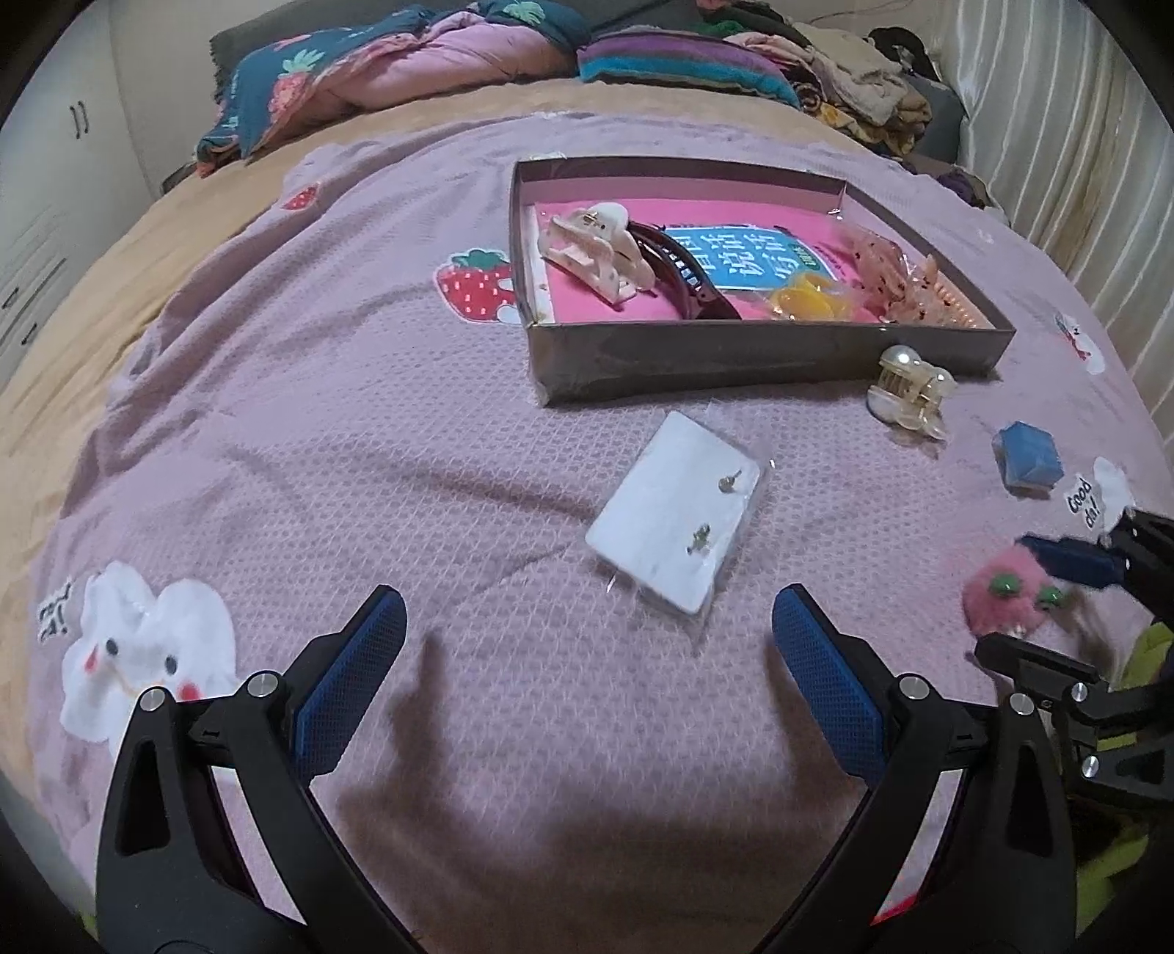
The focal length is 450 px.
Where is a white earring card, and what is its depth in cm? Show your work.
Position in the image: (672, 509)
Edges: (627, 475), (731, 546)
Size in pixels = sqrt((731 - 627)^2 + (546 - 475)^2) = 126 px
Physical size: about 4.0 cm
Depth = focal length * physical size / size in pixels = 450 * 4.0 / 126 = 14.3 cm
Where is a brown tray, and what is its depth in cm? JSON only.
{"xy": [763, 360], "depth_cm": 17.5}
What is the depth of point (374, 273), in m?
0.236
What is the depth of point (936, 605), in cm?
12.8
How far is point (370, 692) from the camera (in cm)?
8.5
